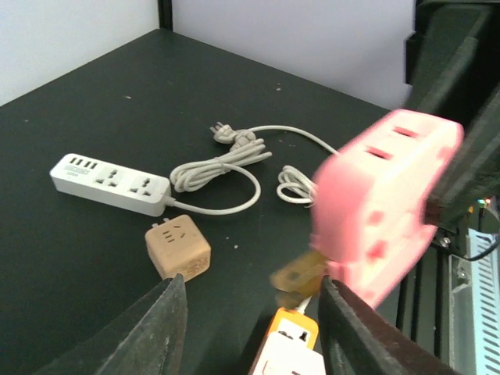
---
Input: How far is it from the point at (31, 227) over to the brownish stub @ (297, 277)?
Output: Approx. 41.9 centimeters.
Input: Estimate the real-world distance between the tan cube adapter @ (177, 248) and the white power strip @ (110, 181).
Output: Approx. 15.7 centimeters.
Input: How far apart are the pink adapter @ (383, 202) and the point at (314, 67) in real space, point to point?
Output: Approx. 76.7 centimeters.
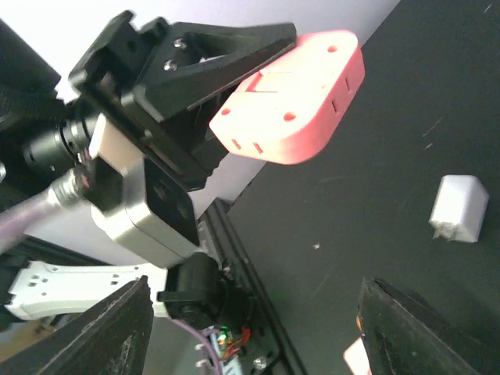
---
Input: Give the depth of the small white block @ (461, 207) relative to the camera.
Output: Approx. 28.3 centimeters.
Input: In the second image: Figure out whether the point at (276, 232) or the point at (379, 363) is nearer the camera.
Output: The point at (379, 363).
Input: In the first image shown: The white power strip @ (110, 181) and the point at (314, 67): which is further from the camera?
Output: The point at (314, 67).
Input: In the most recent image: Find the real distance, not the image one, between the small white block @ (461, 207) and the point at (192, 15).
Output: Approx. 51.9 centimeters.
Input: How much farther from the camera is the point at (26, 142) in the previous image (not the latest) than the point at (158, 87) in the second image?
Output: 34.1 centimeters.
